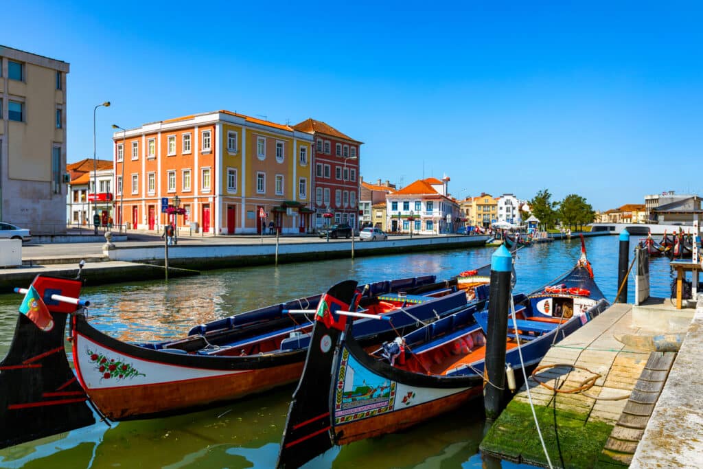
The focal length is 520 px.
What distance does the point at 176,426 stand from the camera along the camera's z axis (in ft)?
22.9

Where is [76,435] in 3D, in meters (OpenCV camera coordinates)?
(-3.54, 2.59, 6.70)

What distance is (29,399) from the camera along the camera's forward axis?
5.98 metres

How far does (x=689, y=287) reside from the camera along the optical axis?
13602mm

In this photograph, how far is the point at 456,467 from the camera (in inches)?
240

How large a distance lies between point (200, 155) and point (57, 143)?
10926 millimetres

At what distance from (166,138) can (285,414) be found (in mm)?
42596

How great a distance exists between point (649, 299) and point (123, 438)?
398 inches

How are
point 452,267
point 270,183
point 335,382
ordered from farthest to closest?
point 270,183, point 452,267, point 335,382

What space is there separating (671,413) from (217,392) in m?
5.38

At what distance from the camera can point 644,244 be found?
1293 inches

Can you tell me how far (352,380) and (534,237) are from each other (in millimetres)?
61135

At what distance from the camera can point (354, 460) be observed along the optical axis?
20.4ft

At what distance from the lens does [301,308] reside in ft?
34.4

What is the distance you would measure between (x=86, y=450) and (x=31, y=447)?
677 millimetres

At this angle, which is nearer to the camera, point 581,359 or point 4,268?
point 581,359

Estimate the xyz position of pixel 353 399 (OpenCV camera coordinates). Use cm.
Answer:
(2, 185, 585)

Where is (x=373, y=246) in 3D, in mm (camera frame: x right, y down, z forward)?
(1670, 901, 40156)

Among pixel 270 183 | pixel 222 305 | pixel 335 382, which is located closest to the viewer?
pixel 335 382

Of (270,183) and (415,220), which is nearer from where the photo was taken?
(270,183)

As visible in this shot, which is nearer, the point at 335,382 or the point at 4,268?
the point at 335,382

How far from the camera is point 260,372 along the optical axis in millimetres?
7574

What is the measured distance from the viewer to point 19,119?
32.9 metres
